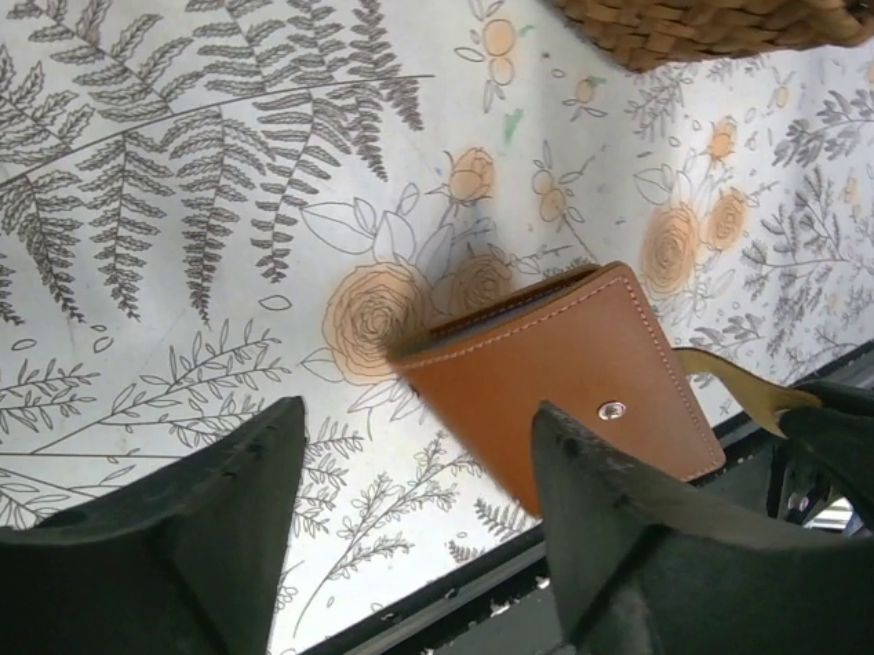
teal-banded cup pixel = Teal-banded cup not visible.
